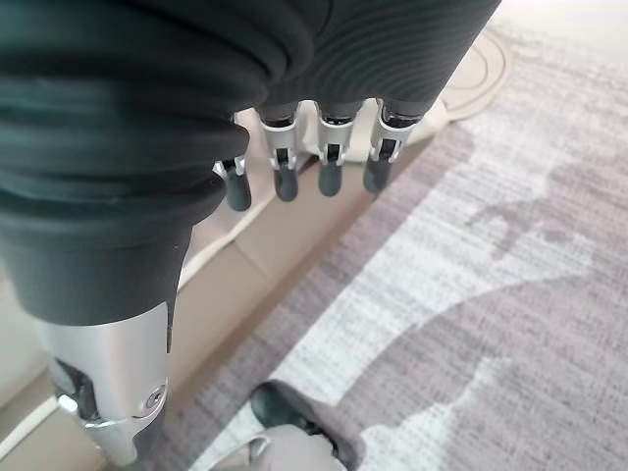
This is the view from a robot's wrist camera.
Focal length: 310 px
[INFO] sensor-to-spot at [595, 143] distance: 0.74 m
[INFO] the spot at [535, 197] depth from viewpoint: 0.69 m
[INFO] depth excess of the spot at [464, 199] over the spot at [143, 241]: 0.65 m
[INFO] Euclidean distance the spot at [595, 143] to the spot at [464, 199]: 0.38 m
[INFO] closer to viewer the spot at [333, 131] vs the spot at [494, 308]: the spot at [333, 131]
